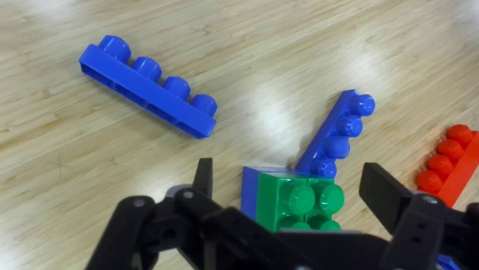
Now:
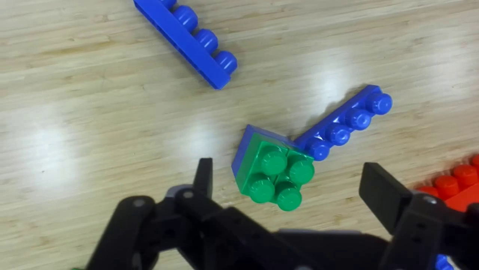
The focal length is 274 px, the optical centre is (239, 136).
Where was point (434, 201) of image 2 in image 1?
on the gripper
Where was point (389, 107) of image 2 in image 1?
[373, 106]
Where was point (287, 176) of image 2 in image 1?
[317, 209]
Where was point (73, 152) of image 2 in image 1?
out of view
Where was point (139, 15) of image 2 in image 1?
[87, 81]
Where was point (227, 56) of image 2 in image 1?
[204, 99]
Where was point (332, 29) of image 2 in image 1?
[294, 47]
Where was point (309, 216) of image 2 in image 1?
hidden
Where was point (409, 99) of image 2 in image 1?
[380, 95]
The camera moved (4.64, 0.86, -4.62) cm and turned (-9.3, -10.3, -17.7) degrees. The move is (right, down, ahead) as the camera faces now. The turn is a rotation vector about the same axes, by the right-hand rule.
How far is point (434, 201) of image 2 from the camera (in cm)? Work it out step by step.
In image 1: it moves with the camera, so can't triangulate
Estimated depth ~ 11.5 cm
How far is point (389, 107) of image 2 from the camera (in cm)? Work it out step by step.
In image 1: (373, 106)
Lens distortion: small
With the camera's turn undone = (373, 106) rotated by (9.3, 10.3, 17.7) degrees = (454, 111)
Shift in x = 454 - 389 = 65 px
Pixels from centre = 454 - 239 = 215 px
Depth = (focal length * move right - pixels from centre * move ahead) / shift = (274 * 4.64 - 215 * (-4.62)) / 65 = (1271.36 - (-993.3)) / 65 = 2264.66 / 65 = 34.8 cm
